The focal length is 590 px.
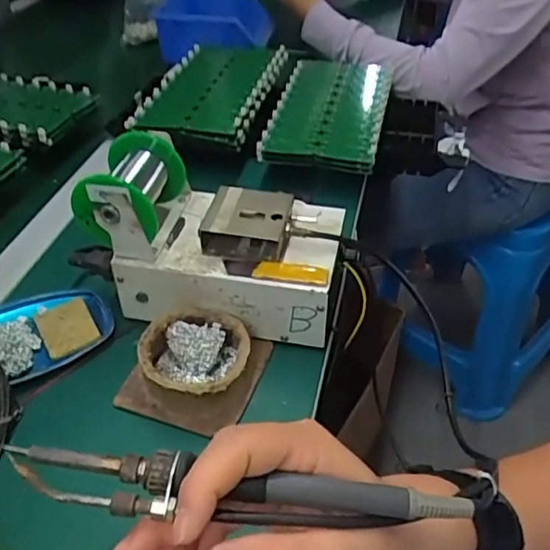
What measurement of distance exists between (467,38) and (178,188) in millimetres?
504

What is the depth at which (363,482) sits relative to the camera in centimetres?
26.6

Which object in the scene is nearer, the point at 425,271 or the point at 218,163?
the point at 218,163

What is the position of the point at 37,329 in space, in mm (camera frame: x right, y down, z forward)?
(-202, 47, 502)

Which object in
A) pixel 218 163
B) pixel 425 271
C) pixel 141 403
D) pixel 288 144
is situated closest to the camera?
pixel 141 403

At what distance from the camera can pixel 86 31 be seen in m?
1.208

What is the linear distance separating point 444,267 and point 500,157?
0.498 metres

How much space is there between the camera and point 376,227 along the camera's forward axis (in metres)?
1.022

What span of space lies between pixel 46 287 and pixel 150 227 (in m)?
0.173

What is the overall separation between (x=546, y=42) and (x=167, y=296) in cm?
73.0

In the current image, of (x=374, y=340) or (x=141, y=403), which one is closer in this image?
(x=141, y=403)

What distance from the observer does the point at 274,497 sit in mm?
260

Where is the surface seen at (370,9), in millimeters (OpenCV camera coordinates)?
(196, -544, 1210)

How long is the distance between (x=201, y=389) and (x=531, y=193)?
32.08 inches

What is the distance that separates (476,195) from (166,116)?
0.653m

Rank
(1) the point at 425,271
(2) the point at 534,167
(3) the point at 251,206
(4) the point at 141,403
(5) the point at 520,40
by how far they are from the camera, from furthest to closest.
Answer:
(1) the point at 425,271
(2) the point at 534,167
(5) the point at 520,40
(3) the point at 251,206
(4) the point at 141,403

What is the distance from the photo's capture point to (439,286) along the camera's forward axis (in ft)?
4.927

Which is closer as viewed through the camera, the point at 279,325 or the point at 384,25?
the point at 279,325

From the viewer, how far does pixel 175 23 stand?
2.873 feet

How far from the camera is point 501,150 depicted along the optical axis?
3.261 ft

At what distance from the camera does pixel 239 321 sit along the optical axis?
0.470 meters

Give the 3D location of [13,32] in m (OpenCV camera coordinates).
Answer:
(-0.573, -0.533, 1.293)

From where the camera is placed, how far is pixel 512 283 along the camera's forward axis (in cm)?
116.5
